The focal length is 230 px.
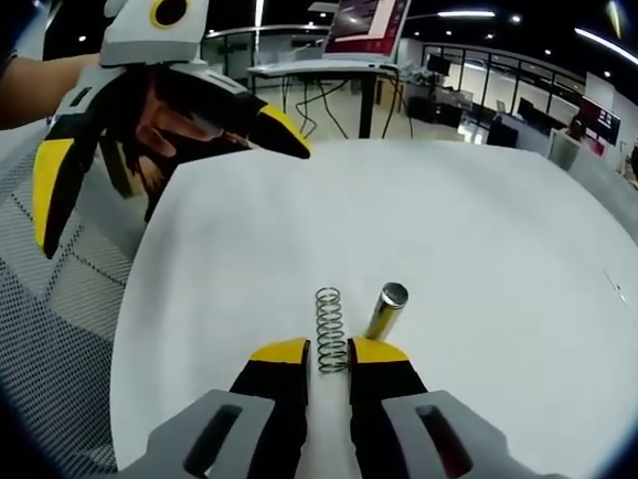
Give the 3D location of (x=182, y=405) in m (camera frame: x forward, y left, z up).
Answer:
(0.089, 0.076, -0.093)

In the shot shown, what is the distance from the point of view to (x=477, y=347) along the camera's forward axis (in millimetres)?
116

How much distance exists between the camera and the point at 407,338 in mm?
127

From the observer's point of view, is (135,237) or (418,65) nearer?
(135,237)

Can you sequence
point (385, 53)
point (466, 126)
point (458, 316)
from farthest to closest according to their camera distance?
point (466, 126) > point (385, 53) > point (458, 316)

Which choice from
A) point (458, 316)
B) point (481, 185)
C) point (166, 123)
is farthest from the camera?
point (481, 185)

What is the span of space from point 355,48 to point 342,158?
1.113ft

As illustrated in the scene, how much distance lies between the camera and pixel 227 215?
223 millimetres

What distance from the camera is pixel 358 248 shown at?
0.188 m

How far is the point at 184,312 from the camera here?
137 mm

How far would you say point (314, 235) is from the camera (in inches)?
7.87

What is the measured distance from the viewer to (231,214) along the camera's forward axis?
22.5 centimetres

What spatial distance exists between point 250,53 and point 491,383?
535.4cm

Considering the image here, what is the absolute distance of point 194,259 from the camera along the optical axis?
0.176 meters

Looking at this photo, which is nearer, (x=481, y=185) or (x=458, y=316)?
(x=458, y=316)

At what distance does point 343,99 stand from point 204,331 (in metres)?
4.321

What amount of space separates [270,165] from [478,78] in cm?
549.1

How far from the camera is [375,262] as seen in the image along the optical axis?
17.7cm

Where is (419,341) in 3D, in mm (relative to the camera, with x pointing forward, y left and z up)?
(125, -62, -63)

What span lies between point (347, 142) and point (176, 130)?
0.300 meters

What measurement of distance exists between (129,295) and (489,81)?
18.728 ft

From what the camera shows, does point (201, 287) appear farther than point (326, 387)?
Yes

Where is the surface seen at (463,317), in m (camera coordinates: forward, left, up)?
(0.135, -0.101, -0.055)
